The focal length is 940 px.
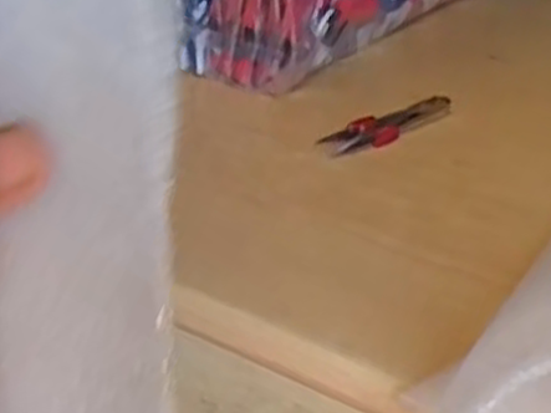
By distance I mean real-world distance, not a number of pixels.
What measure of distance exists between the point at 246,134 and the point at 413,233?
0.14 meters

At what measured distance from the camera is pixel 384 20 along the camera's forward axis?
70.9cm

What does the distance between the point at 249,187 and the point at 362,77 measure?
0.20 meters

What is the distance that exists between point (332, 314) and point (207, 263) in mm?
63

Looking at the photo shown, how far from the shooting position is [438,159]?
21.70 inches

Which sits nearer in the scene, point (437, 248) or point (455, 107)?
point (437, 248)

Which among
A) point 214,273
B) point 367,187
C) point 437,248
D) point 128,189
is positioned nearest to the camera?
point 128,189

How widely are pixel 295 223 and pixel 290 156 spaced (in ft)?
0.26

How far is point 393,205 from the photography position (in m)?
0.51

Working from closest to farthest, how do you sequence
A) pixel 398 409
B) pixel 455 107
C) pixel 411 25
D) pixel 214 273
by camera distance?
1. pixel 398 409
2. pixel 214 273
3. pixel 455 107
4. pixel 411 25

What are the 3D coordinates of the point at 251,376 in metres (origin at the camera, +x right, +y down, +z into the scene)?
(-0.012, 0.084, 0.465)

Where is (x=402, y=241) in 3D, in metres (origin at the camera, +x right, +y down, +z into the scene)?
(0.065, 0.018, 0.479)

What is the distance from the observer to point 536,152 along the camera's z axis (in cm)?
56.8

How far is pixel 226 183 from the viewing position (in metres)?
0.51

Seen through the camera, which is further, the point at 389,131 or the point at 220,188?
the point at 389,131

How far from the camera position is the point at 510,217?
0.50m

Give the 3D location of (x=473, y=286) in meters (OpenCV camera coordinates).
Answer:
(0.093, 0.038, 0.444)

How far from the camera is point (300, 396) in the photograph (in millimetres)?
444

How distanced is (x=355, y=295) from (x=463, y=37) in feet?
1.25

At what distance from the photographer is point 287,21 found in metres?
0.60

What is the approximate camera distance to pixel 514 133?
58.9 centimetres

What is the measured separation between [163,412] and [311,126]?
423 mm

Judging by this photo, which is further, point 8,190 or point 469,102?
point 469,102
